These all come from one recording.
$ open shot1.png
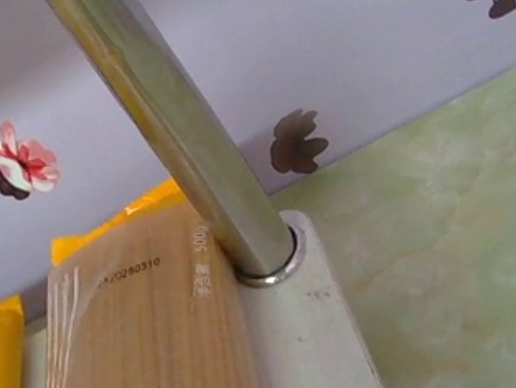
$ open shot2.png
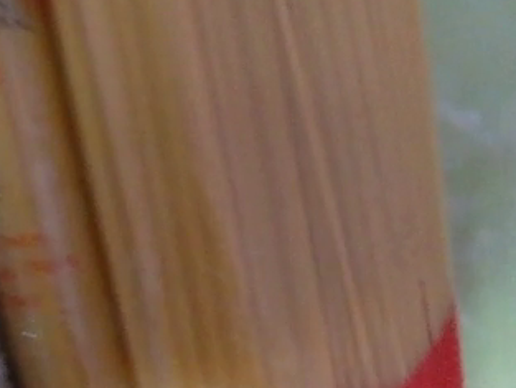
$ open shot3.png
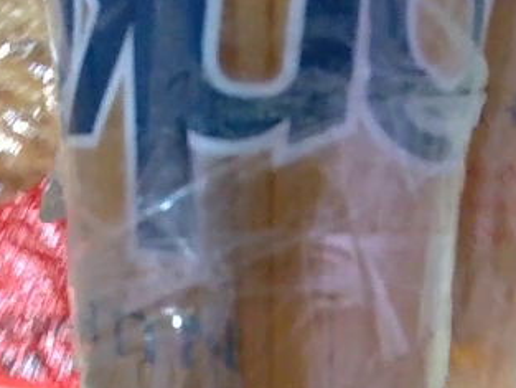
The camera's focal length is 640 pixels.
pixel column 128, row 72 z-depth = 0.05 metres
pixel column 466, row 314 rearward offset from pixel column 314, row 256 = 0.07 metres
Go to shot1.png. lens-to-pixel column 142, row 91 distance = 0.19 metres
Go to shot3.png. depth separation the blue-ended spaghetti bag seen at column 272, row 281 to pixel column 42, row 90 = 0.07 metres
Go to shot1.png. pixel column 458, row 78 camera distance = 0.35 metres
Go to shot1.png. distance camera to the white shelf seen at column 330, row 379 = 0.21 metres
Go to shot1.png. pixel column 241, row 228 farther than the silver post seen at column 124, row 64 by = 0.04 metres
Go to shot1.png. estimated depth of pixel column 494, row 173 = 0.31 metres
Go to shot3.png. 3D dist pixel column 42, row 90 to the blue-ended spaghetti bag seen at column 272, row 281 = 0.08 metres
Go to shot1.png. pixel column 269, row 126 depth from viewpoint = 0.34 metres
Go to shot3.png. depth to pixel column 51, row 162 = 0.12 metres
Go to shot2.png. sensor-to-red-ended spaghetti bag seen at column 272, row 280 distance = 0.12 metres
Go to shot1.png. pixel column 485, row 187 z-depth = 0.31 metres
